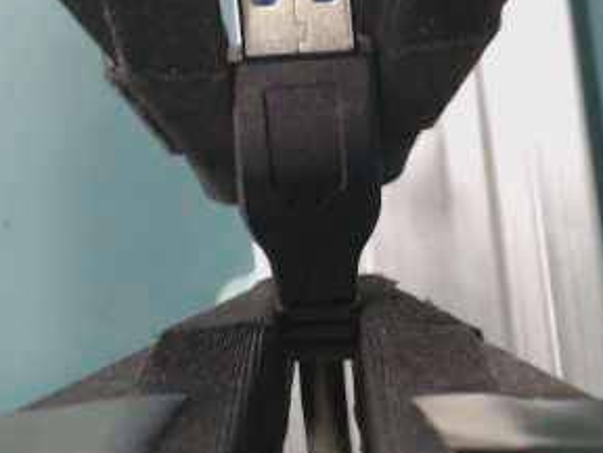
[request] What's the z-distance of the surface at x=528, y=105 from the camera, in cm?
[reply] 24.8 cm
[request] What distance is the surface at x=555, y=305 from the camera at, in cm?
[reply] 23.7 cm
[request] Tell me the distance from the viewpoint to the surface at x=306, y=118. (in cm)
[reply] 14.5 cm
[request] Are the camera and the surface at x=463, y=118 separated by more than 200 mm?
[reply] Yes
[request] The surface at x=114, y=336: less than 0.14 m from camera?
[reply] No
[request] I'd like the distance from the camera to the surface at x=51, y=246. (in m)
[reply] 0.261 m
